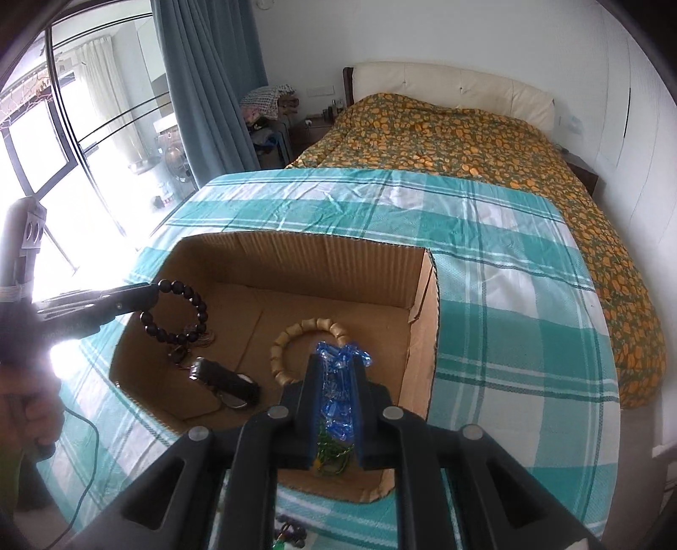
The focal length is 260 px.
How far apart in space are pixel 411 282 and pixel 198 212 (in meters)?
0.514

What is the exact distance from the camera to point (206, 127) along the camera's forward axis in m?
1.296

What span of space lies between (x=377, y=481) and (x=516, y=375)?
17.5 centimetres

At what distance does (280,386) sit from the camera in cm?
24.5

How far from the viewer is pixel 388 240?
36.5 centimetres

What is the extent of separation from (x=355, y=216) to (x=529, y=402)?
362 mm

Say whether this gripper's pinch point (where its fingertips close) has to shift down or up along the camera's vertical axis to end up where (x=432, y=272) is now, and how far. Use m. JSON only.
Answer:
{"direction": "up", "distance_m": 0.053}

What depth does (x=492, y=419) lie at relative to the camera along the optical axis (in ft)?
0.631

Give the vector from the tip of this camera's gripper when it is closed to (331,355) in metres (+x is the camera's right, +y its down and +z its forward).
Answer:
(-0.002, -0.004, 0.004)

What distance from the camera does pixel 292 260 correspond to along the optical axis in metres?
0.271

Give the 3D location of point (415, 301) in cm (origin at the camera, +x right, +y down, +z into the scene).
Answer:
(8.5, 0.8, 26.3)

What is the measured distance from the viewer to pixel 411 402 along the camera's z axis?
18.1 cm

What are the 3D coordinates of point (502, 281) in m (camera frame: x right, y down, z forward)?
(0.221, -0.015, 0.288)

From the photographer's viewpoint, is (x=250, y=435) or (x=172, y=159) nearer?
(x=250, y=435)

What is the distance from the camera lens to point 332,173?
21.03 inches

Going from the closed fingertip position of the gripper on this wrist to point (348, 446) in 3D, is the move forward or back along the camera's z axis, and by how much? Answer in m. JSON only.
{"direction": "forward", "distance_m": 0.066}

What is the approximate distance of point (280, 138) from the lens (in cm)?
193.7

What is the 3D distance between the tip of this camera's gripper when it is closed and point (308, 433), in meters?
0.058

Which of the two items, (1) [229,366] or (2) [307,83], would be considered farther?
(2) [307,83]

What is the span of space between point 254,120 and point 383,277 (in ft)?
6.819

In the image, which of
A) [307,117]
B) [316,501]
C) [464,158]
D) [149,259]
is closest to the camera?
[316,501]

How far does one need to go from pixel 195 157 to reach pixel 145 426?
174.9 cm

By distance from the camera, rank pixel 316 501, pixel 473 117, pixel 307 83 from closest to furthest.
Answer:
pixel 316 501
pixel 473 117
pixel 307 83

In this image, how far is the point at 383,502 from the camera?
165mm

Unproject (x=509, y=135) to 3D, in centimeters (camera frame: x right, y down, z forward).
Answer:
(123.0, -110.4, 125.2)

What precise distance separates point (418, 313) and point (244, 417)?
0.202 m

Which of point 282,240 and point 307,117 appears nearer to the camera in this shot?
point 282,240
